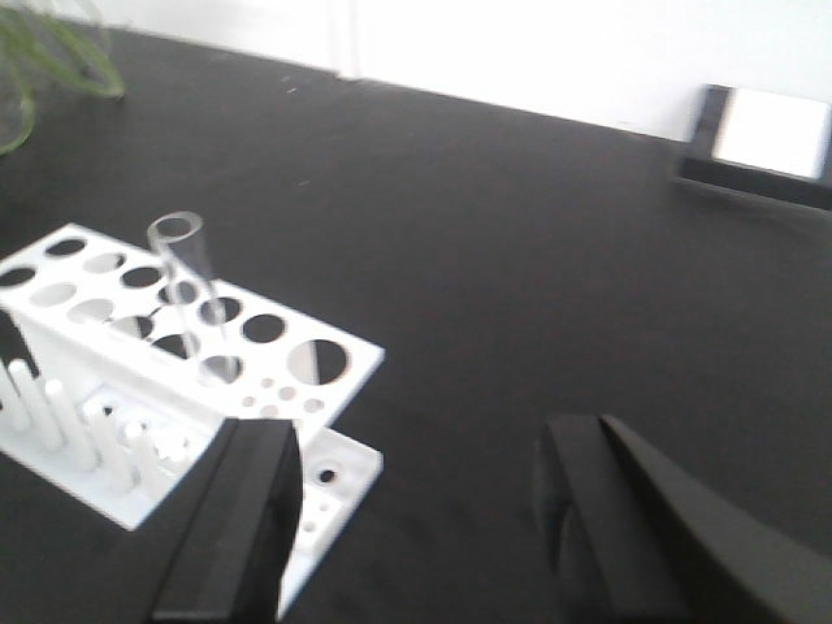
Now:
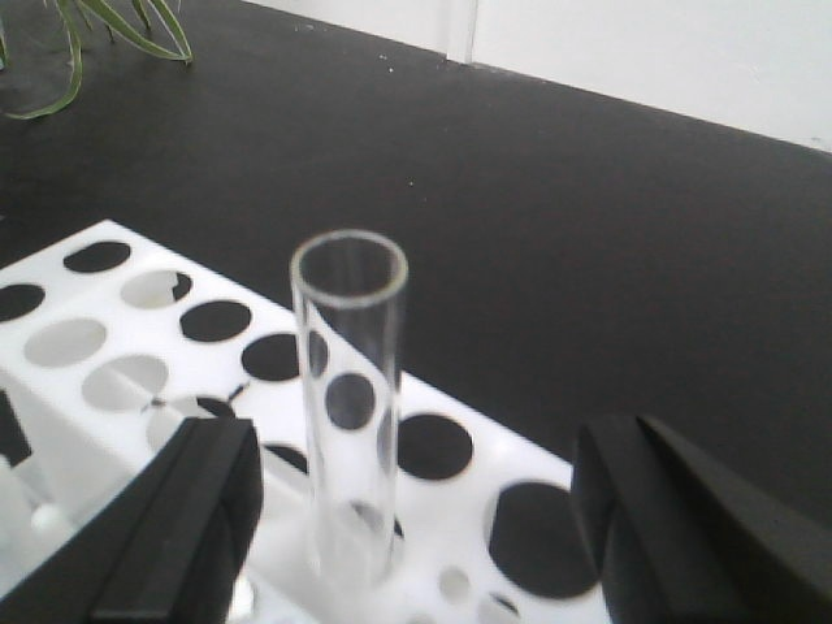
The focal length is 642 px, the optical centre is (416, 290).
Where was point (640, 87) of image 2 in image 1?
[488, 92]
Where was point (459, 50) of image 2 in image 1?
[349, 68]
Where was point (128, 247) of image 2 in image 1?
[84, 240]
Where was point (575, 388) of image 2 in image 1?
[404, 313]
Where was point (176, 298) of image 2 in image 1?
[117, 266]
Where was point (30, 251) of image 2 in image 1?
[11, 257]
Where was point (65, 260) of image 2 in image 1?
[46, 250]
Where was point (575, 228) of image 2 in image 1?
[424, 206]
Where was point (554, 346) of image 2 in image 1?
[394, 289]
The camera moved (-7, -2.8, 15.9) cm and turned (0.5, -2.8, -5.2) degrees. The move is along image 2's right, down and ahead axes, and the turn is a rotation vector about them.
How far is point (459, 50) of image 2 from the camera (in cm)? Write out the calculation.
Same point in image 1: (349, 68)
Lens distortion: small
Corrected for the turn = (349, 68) rotated by (-0.5, 2.8, 5.2) degrees = (401, 71)
Shift in x = 401 - 459 = -58 px
Pixels from centre = 401 - 416 = -15 px
Depth = (focal length * move right - pixels from centre * move ahead) / shift = (642 * (-7) - (-15) * 15.9) / (-58) = (-4494 - (-238.5)) / (-58) = -4255.5 / (-58) = 73.4 cm
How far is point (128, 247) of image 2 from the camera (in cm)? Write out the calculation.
Same point in image 1: (84, 240)
Lens distortion: small
Corrected for the turn = (84, 240) rotated by (-0.5, 2.8, 5.2) degrees = (128, 219)
Shift in y = 219 - 247 = -28 px
Pixels from centre = 219 - 290 = -71 px
Depth = (focal length * move down - pixels from centre * move ahead) / shift = (642 * (-2.8) - (-71) * 15.9) / (-28) = (-1797.6 - (-1128.9)) / (-28) = -668.7 / (-28) = 23.9 cm
